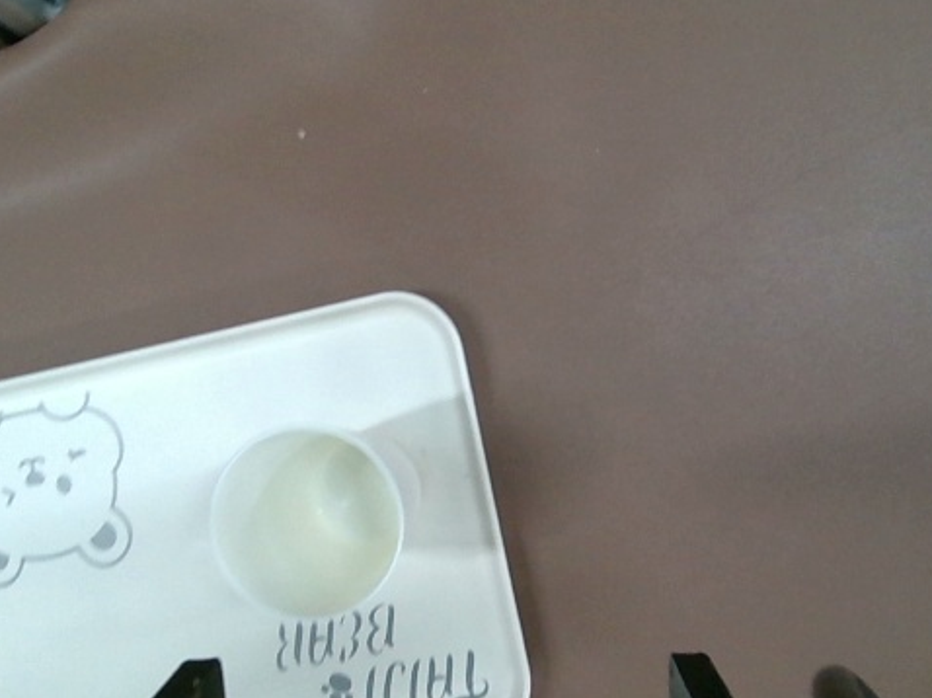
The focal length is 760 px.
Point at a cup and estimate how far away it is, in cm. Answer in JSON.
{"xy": [307, 517], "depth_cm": 37.2}
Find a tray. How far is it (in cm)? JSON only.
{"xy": [59, 605], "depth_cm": 39.0}
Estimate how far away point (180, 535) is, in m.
0.38
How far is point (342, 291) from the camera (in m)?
0.37
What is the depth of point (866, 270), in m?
0.34
